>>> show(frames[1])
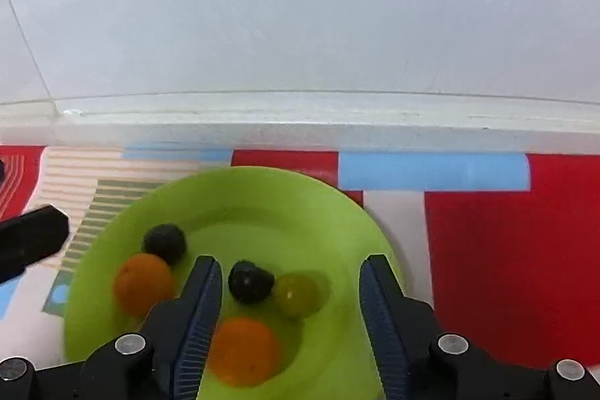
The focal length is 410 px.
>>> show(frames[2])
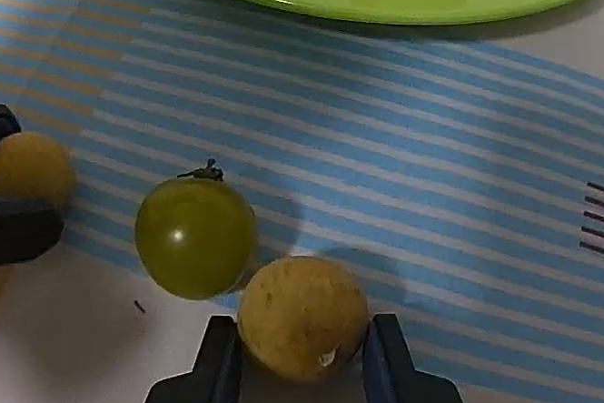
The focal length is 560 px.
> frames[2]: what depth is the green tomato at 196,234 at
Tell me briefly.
0.117 m.
